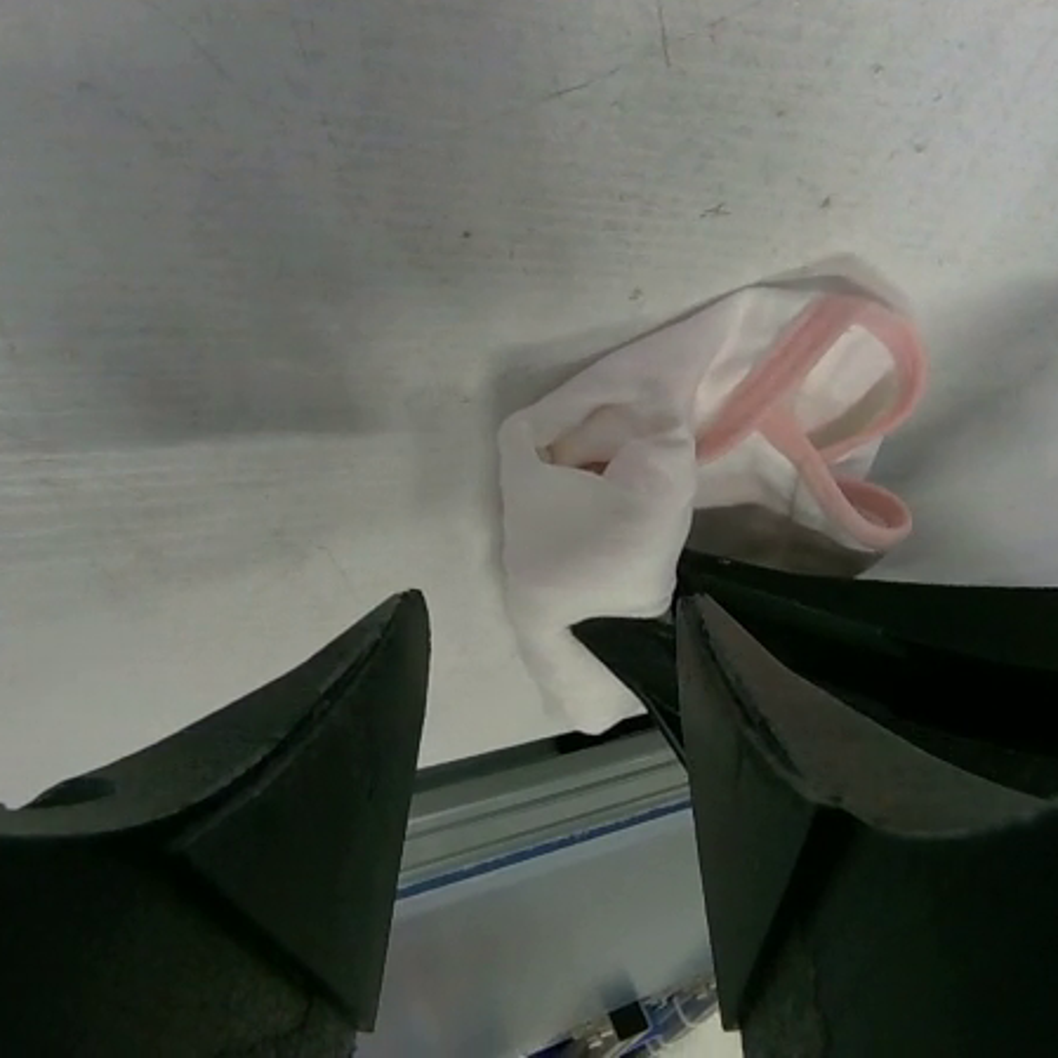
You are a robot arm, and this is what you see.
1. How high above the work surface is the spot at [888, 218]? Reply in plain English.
Measured up from the work surface, the spot at [888, 218] is at 0.0 cm.
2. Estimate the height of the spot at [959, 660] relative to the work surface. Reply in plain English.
Measured up from the work surface, the spot at [959, 660] is at 6.5 cm.
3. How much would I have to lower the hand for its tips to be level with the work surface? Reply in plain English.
To bring its tips level with the work surface, the hand must descend 4.6 cm.
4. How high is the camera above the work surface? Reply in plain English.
The camera is 11.9 cm above the work surface.
